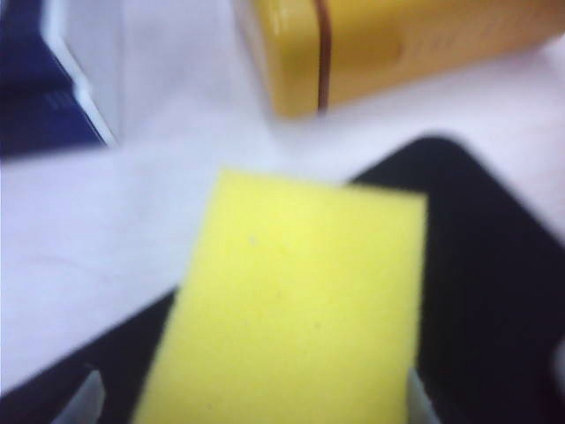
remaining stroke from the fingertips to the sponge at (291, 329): 17 mm
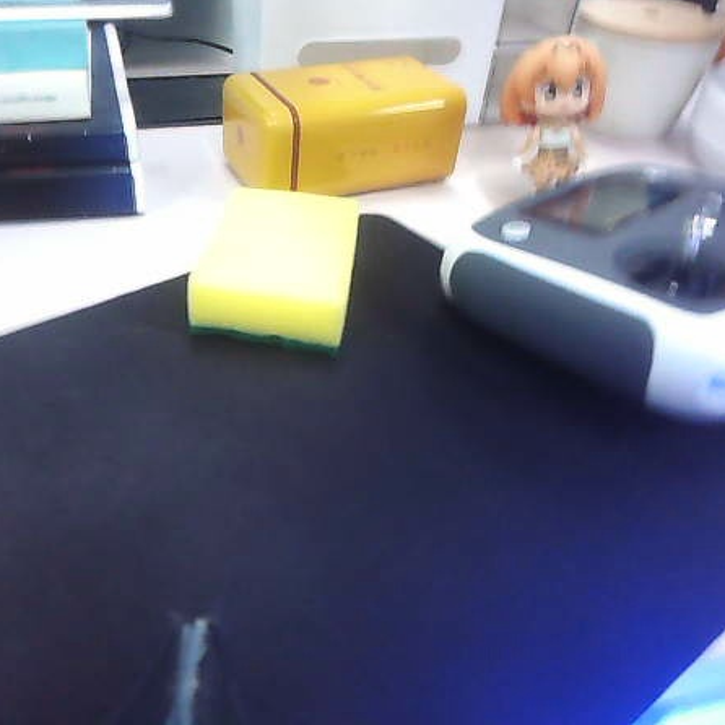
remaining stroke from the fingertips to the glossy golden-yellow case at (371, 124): 386 mm
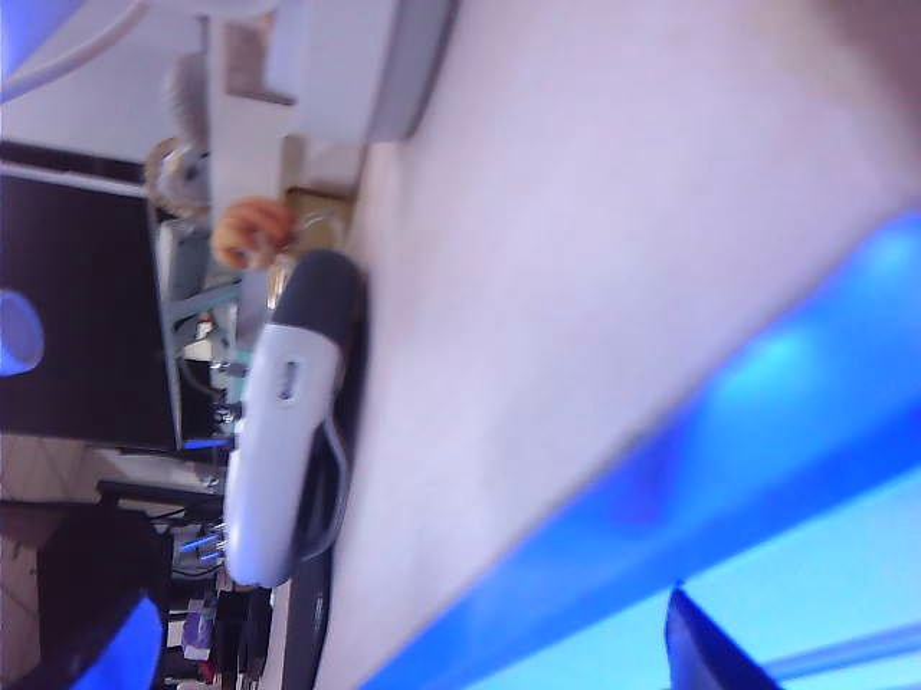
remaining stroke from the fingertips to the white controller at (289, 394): 190 mm
